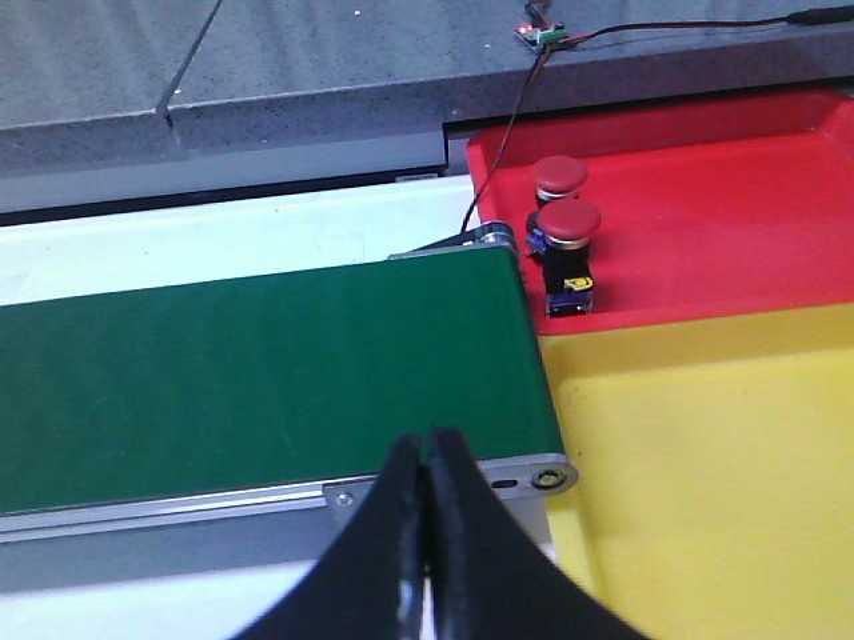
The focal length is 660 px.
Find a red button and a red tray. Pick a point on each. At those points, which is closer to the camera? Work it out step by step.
Red button: at (567, 219), depth ≈ 40.0 cm
Red tray: at (722, 194), depth ≈ 52.7 cm
Comparison: 40.0 < 52.7
Closer to the camera: red button
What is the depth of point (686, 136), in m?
0.574
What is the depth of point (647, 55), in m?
0.515
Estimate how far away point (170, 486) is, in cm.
30.2
